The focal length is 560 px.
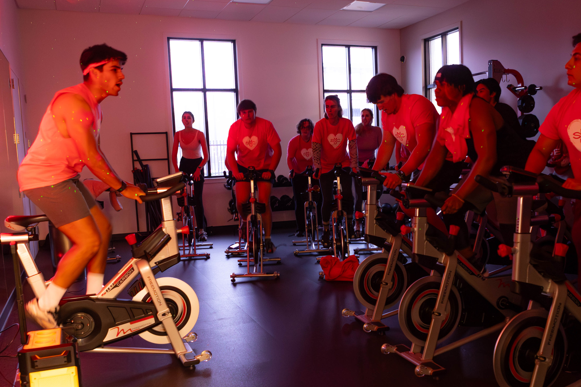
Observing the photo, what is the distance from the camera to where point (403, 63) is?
10.1 metres

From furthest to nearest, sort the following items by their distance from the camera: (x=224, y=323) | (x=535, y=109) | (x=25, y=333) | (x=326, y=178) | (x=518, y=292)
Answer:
1. (x=535, y=109)
2. (x=326, y=178)
3. (x=224, y=323)
4. (x=25, y=333)
5. (x=518, y=292)

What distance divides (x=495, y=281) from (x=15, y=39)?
6958 mm

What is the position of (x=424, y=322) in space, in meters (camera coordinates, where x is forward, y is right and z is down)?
(2.88, 0.71, 0.69)

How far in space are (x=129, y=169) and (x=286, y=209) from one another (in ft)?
8.36

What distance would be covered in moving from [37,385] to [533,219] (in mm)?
2959

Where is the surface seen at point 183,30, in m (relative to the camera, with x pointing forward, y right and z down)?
(9.14, -1.66, -2.55)

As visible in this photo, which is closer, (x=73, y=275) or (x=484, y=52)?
(x=73, y=275)

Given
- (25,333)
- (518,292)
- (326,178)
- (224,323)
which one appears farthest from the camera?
(326,178)

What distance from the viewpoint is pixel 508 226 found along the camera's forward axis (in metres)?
3.21

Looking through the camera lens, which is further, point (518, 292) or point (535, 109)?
point (535, 109)

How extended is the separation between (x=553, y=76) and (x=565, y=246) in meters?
5.05

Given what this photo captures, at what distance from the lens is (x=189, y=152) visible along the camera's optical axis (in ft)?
26.4

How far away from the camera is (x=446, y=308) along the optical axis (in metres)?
2.63

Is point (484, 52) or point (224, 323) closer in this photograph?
point (224, 323)

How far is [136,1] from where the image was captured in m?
8.06

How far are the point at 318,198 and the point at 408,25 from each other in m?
4.53

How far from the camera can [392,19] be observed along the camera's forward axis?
9.36 m

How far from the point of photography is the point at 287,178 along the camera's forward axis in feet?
29.9

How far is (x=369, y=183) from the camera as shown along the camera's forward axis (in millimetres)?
3336

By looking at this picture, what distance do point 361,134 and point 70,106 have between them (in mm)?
5005

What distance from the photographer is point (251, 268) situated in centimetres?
574

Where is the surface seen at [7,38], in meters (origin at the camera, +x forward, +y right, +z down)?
(6.56, -3.09, -1.69)
